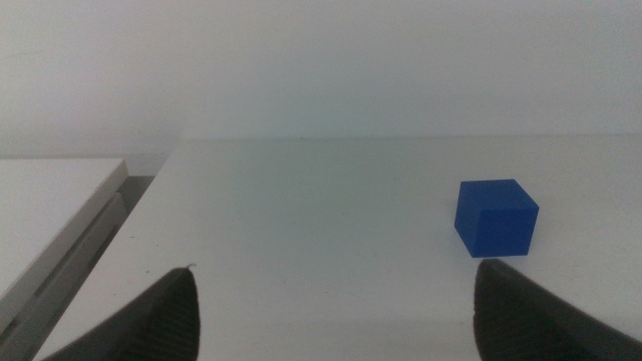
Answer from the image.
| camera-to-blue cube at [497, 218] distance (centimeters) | 38.2 |
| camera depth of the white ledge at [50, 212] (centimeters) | 47.7 |
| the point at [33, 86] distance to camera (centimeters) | 59.6 |
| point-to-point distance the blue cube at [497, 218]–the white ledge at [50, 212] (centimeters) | 44.0 |
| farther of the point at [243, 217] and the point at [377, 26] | point at [377, 26] |
